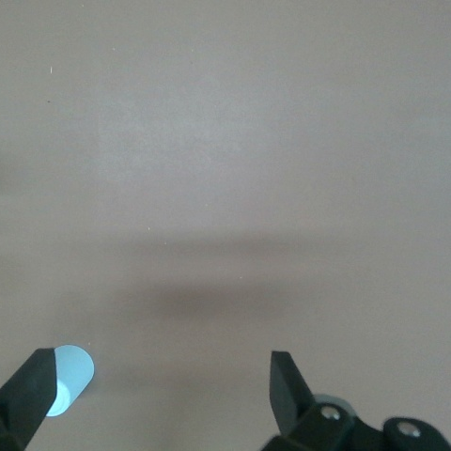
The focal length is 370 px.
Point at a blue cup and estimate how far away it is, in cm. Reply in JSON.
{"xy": [72, 375], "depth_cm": 51.3}
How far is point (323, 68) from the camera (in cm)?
50.4
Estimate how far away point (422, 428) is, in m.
0.095
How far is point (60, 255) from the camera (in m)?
0.544
